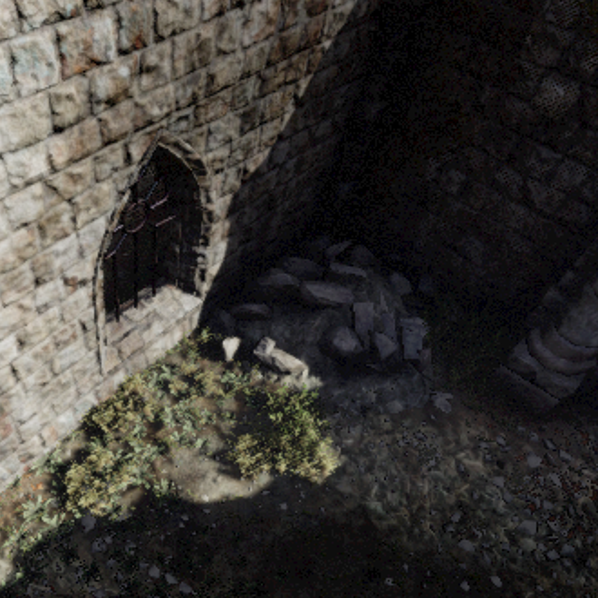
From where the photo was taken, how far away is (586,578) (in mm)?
8144

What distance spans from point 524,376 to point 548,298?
47.7 inches

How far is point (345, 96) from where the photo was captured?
9.12 m

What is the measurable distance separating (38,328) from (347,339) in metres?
4.70

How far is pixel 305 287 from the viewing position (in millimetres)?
9588

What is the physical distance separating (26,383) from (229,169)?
3.70 metres

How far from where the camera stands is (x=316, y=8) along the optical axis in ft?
23.4

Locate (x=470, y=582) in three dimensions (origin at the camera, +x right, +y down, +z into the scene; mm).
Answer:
(2228, 3785, 7755)

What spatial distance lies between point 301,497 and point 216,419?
1.69 meters

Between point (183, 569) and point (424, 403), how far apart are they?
4585mm

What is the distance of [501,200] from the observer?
936 centimetres

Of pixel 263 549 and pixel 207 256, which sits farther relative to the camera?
pixel 207 256

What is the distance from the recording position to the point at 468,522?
8307mm

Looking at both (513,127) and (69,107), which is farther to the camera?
(513,127)

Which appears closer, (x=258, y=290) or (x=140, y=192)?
(x=258, y=290)

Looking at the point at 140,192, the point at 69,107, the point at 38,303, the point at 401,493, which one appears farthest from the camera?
the point at 140,192

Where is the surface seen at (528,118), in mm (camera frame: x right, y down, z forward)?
(2884, -2272, 8650)

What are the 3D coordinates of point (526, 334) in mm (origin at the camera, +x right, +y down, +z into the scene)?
(3414, 628, 9741)

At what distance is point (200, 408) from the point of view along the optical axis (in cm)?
858

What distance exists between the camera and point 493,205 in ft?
31.1

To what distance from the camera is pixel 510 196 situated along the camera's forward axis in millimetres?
9256

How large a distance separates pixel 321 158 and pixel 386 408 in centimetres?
406

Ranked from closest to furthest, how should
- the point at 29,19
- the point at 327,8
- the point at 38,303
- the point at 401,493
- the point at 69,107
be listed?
the point at 29,19 < the point at 69,107 < the point at 38,303 < the point at 327,8 < the point at 401,493
